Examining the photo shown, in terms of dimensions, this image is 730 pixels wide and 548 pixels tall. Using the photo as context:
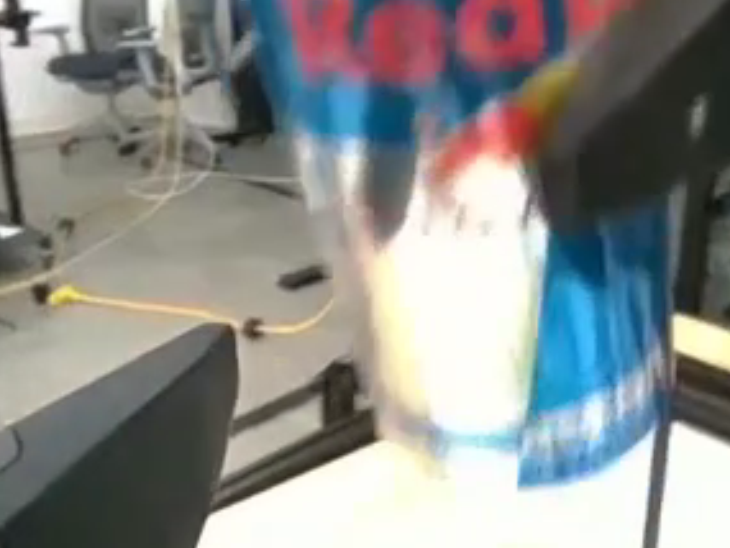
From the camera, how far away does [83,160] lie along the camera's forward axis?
4.81 meters

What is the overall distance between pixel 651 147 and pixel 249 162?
4.67m

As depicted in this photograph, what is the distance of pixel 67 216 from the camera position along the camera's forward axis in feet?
12.87

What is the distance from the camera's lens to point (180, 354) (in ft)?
0.31

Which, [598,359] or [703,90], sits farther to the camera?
[598,359]

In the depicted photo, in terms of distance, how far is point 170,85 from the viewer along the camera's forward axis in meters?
4.40

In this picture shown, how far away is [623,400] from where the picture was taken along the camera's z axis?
0.12 metres

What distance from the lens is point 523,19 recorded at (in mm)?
91

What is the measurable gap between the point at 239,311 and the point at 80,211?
141.7 centimetres

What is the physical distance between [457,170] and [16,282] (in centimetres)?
341.3

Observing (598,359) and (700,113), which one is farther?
(598,359)

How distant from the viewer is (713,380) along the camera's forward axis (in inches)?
25.85

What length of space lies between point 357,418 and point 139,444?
54.6 centimetres

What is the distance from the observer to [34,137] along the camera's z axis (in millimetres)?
4490

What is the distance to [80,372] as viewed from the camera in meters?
2.60

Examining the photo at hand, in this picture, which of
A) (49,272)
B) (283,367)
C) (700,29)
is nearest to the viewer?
(700,29)

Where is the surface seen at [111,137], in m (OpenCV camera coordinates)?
(-1.436, -0.785, 4.775)

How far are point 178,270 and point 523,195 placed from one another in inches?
131.00

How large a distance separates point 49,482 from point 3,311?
3.20 m

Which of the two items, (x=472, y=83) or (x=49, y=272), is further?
(x=49, y=272)

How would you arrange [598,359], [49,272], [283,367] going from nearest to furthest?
[598,359], [283,367], [49,272]

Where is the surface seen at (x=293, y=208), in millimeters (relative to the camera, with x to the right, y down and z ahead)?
(-342, -320, 4037)

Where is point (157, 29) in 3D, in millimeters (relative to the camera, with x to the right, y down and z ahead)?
(-1110, -1316, 4446)
